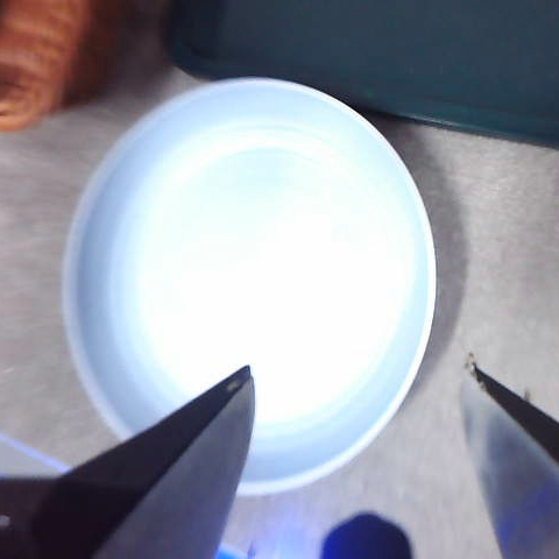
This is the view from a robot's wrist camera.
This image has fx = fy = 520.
from the fingertips, is the blue plate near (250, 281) under 0.35 m away
(Y/N) Answer: Y.
